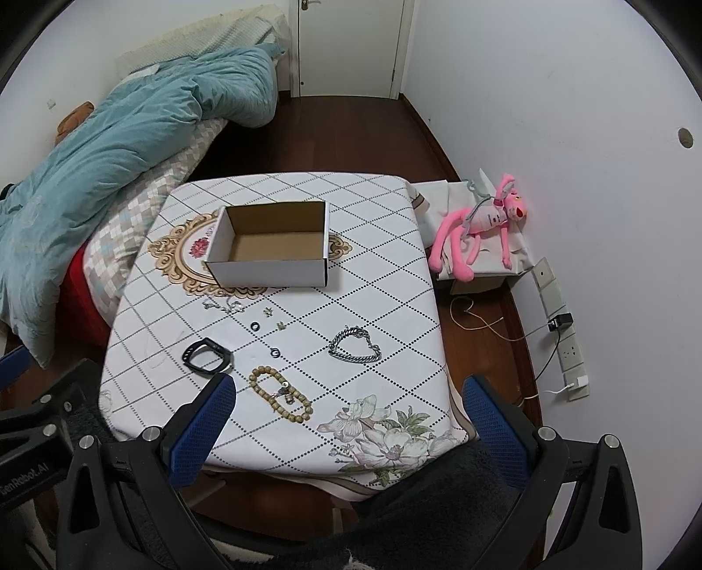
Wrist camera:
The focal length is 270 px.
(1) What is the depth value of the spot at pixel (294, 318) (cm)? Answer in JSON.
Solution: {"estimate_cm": 38.9}
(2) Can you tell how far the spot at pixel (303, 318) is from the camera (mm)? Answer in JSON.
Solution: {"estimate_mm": 390}
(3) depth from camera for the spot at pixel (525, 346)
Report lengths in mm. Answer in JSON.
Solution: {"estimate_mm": 771}
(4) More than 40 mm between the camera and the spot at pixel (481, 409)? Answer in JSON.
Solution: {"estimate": true}
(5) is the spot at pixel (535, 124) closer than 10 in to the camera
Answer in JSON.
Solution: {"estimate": false}
